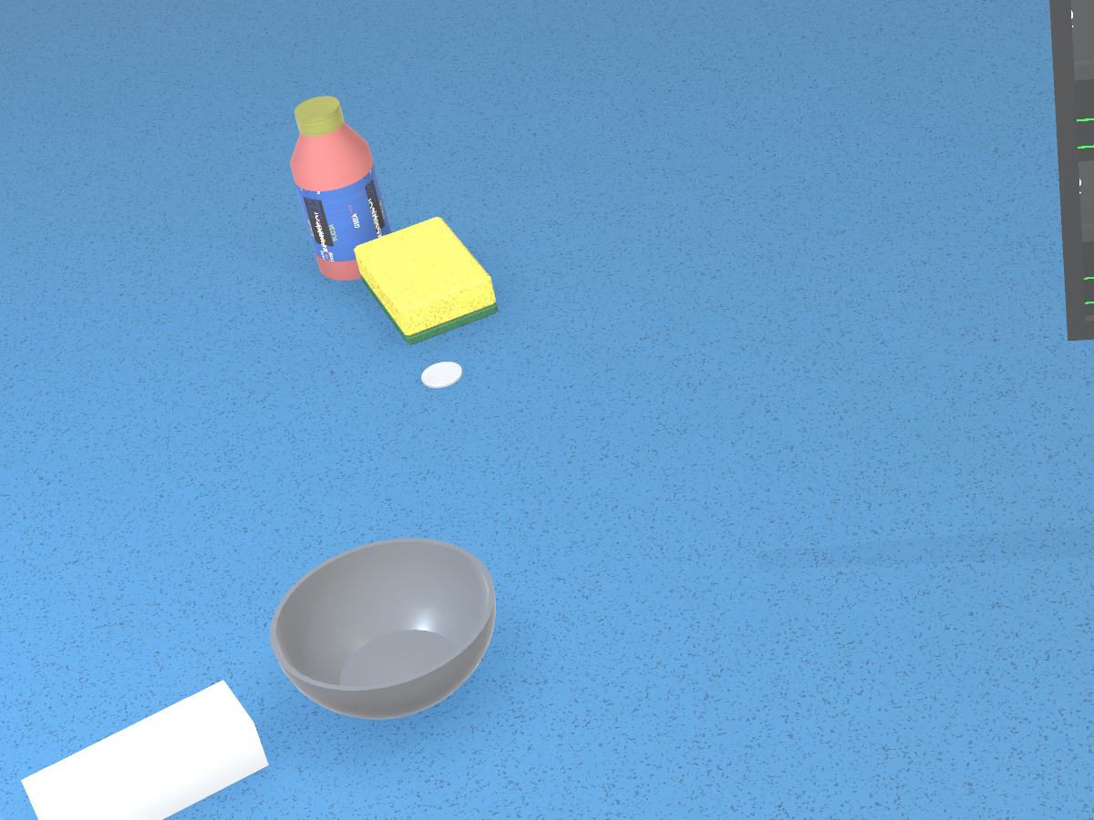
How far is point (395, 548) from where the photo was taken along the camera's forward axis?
1.165m

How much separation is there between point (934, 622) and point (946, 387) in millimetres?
201

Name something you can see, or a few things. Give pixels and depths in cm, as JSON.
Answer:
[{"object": "coin", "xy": [441, 374], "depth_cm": 136.5}, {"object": "bottle", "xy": [335, 187], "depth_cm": 144.1}]

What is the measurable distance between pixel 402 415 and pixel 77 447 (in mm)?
208

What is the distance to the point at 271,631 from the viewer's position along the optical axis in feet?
3.680

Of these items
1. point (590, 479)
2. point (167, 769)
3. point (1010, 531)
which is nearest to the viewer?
point (167, 769)

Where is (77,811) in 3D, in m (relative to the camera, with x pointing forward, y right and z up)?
(1.061, -0.225, -0.192)

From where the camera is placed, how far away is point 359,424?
1.341 m

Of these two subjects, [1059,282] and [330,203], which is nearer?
[1059,282]

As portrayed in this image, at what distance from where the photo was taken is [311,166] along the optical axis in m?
1.437

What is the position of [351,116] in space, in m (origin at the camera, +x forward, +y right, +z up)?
(1.679, -0.148, 0.223)

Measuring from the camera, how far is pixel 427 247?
4.736 feet

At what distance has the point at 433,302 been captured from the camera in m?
1.392

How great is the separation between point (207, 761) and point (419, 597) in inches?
5.85

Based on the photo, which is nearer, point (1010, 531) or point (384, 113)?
point (1010, 531)

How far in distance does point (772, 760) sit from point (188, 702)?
293 mm

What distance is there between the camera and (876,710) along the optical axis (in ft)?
3.491

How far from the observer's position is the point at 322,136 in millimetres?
1433
